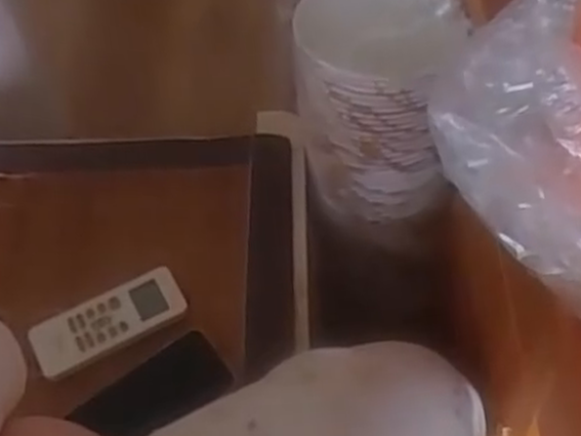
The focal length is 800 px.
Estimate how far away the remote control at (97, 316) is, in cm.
71.9
